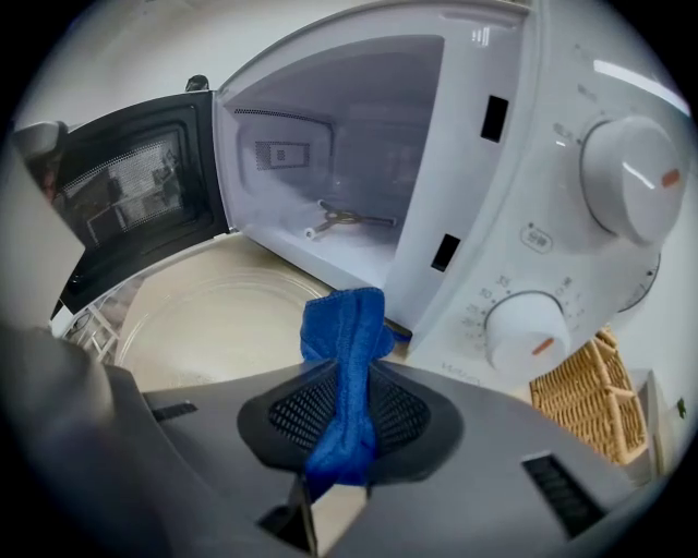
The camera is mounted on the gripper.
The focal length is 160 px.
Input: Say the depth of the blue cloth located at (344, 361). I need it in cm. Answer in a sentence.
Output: From where the picture was taken, the blue cloth located at (344, 361) is about 10.7 centimetres away.
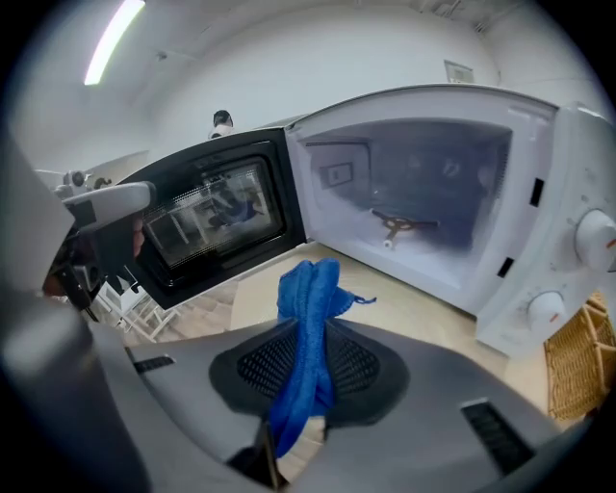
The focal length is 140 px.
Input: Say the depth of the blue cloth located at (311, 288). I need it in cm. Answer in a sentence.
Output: From where the picture was taken, the blue cloth located at (311, 288) is about 11.8 centimetres away.
